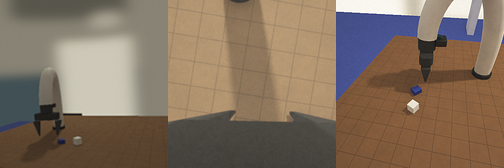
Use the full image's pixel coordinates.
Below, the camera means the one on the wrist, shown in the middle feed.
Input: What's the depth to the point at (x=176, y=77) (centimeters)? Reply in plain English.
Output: Along the camera's viewing axis, the point at (x=176, y=77) is 20 cm out.
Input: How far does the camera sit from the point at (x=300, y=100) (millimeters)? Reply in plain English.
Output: Measured from the camera, the point at (x=300, y=100) is 160 mm away.
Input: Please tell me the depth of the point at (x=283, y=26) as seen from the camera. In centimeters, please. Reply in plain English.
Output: The camera sees the point at (x=283, y=26) at a depth of 16 cm.
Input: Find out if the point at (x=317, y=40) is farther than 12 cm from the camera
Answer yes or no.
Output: yes
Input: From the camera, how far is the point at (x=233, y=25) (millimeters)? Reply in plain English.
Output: The camera is separated from the point at (x=233, y=25) by 179 mm.
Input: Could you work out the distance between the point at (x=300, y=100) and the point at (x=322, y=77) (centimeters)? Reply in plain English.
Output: The Euclidean distance from the point at (x=300, y=100) to the point at (x=322, y=77) measures 7 cm.
